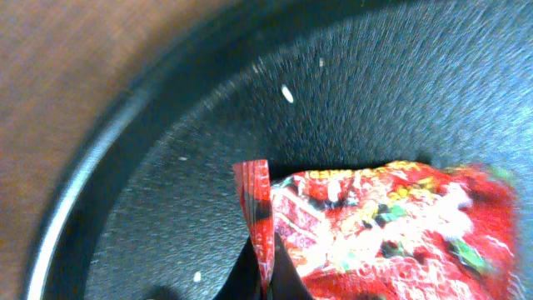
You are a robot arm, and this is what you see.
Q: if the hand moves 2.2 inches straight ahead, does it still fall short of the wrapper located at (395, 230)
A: no
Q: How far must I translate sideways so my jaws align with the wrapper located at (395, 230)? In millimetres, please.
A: right 59 millimetres
